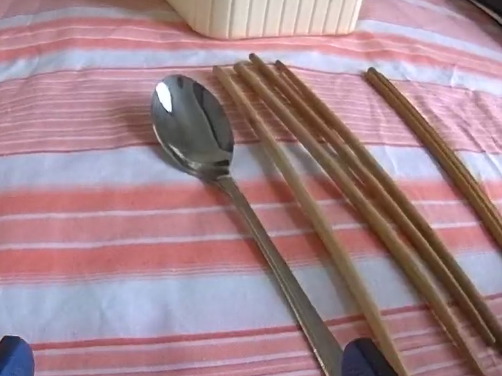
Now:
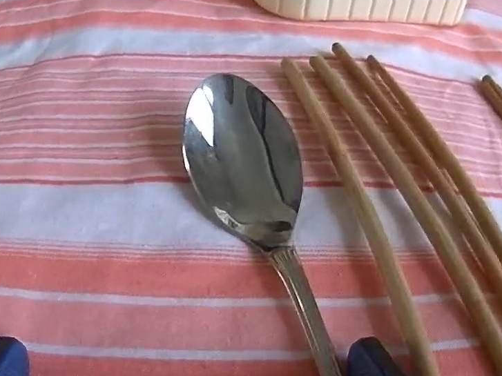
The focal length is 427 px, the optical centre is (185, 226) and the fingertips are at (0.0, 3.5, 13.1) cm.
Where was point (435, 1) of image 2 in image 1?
[330, 17]
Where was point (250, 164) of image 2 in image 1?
[197, 127]
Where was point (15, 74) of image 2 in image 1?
[16, 84]
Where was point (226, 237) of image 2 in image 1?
[186, 176]
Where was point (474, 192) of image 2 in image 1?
[358, 143]
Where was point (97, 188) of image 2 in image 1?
[95, 152]
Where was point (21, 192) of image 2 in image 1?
[41, 158]
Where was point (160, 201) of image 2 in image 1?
[140, 157]
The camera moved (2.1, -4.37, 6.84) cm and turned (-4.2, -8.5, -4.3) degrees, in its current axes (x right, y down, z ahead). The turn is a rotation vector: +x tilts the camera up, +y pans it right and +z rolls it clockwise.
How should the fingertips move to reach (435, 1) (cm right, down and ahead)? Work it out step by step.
Same point in image 1: (330, 17)
Lens distortion: too large to triangulate
Depth by eye ≈ 21.4 cm
Right of the camera ≈ 16.3 cm
Down from the camera ≈ -14.6 cm
Offset = (right, down, depth) - fingertips = (16.3, -14.6, 21.4) - (0.0, 3.5, 13.1) = (16.3, -18.1, 8.3) cm
Between the fingers? no
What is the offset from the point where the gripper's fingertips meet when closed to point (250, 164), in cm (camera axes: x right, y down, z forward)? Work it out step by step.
Same point in image 1: (197, 127)
Lens distortion: small
With the camera's turn undone = (197, 127) rotated by (4.2, 8.5, 4.3) degrees = (271, 95)
Disparity in y = 95 - 164 = -69 px
Pixels from centre = 95 - 226 = -131 px
Depth = (focal length · move down - pixels from centre · move ahead) / disparity = (427 · (-4.37) - (-131) · 6.84) / (-69) = (-1865.99 - (-896.04)) / (-69) = -969.95 / (-69) = 14.1 cm
Right of the camera = (x - centre x) · depth / focal length = (250 - 185) · 14.1 / 427 = 2.1 cm
Down from the camera = (y - centre y) · depth / focal length = (164 - 226) · 14.1 / 427 = -2.0 cm
Offset = (right, down, depth) - fingertips = (2.1, -2.0, 14.1) - (0.0, 3.5, 13.1) = (2.1, -5.5, 1.0) cm
Between the fingers? no
